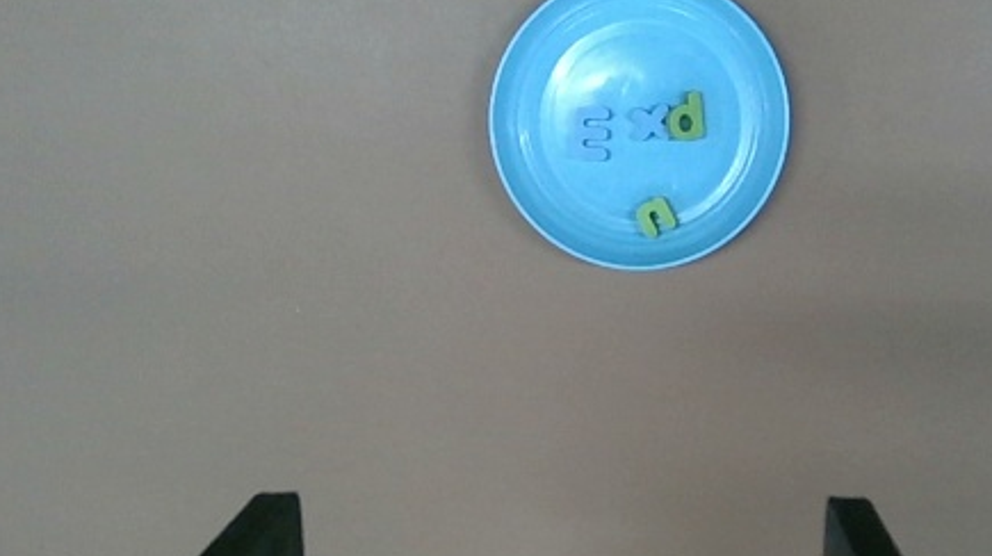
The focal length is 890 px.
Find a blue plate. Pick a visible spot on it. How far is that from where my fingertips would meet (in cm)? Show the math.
Where the fingertips would meet: at (562, 546), depth ≈ 16.4 cm
Blue plate: at (546, 67), depth ≈ 59.7 cm
Ahead = object depth − fingertip depth = 59.7 − 16.4 = 43.3 cm
Right of the fingertips ≈ -3.8 cm
Down from the fingertips ≈ -16.0 cm
Total distance = √(ahead² + right² + down²) = √(43.3² + (-3.8)² + (-16.0)²) = 46.3 cm
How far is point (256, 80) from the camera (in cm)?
61.9
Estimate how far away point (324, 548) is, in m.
0.67
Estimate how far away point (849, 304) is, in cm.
62.3
